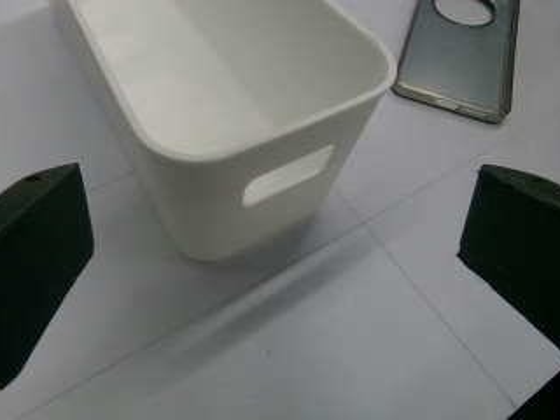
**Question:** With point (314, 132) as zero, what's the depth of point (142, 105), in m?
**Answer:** About 0.112 m.

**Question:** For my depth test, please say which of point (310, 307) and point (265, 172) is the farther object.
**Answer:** Point (310, 307).

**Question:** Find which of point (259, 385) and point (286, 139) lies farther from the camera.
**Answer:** Point (259, 385).

